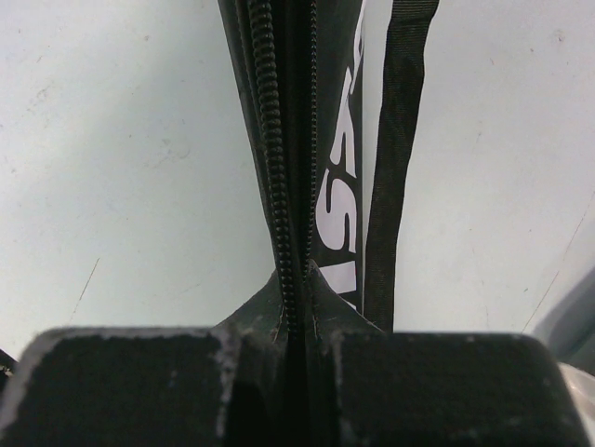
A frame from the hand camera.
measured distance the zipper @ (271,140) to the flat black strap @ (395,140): 0.19 meters.
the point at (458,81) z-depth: 0.27 meters.
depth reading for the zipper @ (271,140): 0.09 meters.
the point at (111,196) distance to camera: 0.22 meters.
